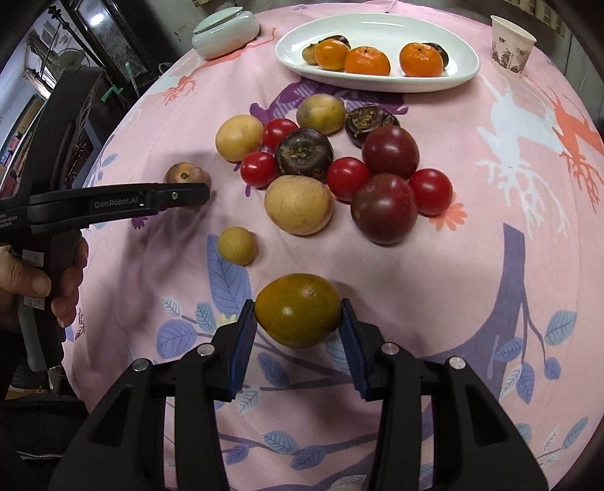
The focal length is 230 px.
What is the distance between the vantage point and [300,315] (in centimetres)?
9.7

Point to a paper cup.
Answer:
[511, 45]

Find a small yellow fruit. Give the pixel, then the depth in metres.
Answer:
(237,245), 0.147 metres

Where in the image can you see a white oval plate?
[377, 81]

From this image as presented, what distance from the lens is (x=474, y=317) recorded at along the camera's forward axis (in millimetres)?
110

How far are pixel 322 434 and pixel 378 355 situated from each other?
0.293 feet

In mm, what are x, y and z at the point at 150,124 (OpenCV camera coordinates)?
(-245, -201, 283)

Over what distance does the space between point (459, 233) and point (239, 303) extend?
0.16 m

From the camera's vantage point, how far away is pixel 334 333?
13.2cm

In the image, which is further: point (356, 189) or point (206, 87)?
point (206, 87)

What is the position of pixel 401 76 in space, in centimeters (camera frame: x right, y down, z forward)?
(10.9, -18.2, 18.0)

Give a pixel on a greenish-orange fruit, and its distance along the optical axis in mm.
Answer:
(298, 310), 97 mm

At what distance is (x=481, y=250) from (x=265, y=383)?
167mm

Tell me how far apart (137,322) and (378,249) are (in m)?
0.22

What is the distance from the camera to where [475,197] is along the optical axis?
0.13 metres

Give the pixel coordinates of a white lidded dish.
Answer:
(224, 31)

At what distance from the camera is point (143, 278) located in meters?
0.18

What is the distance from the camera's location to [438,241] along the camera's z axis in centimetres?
13.1

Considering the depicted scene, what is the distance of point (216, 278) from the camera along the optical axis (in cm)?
16.5

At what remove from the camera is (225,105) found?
0.24 meters

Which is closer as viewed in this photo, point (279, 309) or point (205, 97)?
point (279, 309)

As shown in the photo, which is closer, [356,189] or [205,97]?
[356,189]
